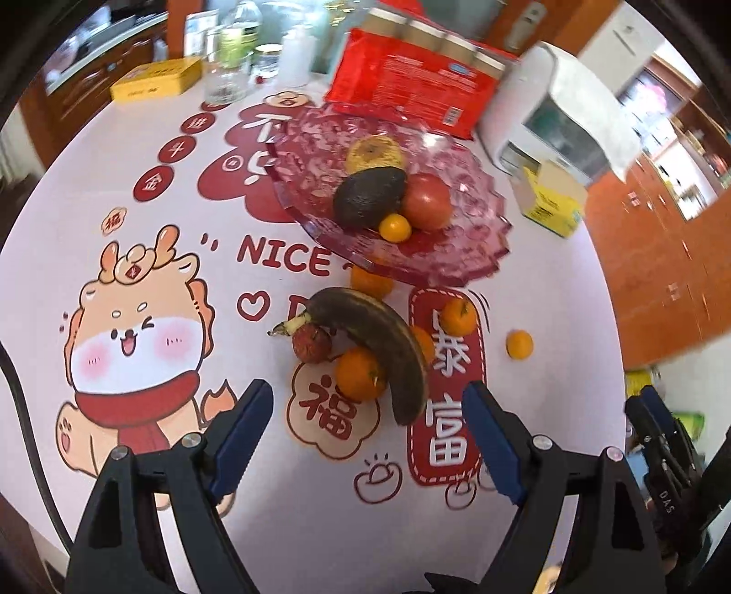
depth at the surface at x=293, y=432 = 21.1 centimetres
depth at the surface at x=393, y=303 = 28.1 centimetres
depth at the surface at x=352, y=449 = 21.9 centimetres
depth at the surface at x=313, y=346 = 21.6 centimetres
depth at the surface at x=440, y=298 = 30.0 centimetres
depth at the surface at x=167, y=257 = 22.6 centimetres
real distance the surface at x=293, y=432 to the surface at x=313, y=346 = 7.5 centimetres
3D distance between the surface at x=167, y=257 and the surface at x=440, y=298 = 29.1 centimetres
